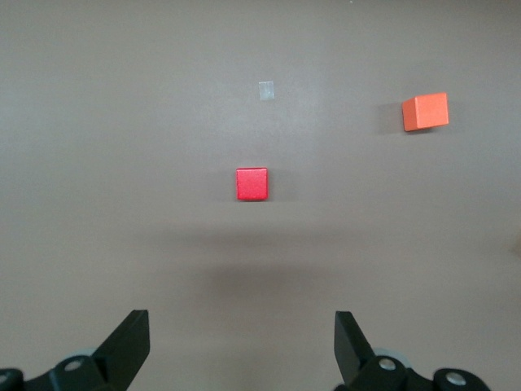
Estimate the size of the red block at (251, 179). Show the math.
True size: about 5.2 cm
Endpoints: (251, 168), (251, 200)
Size in the image = 200 - 168 = 32 px
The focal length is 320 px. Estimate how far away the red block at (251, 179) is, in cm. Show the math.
Depth = focal length * true size / size in the image = 320 * 5.2 / 32 = 52.0 cm
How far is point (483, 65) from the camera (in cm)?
51.8
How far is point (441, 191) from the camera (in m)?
0.542
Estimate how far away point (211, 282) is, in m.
0.562
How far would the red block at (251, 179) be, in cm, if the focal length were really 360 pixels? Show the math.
Depth = focal length * true size / size in the image = 360 * 5.2 / 32 = 58.5 cm
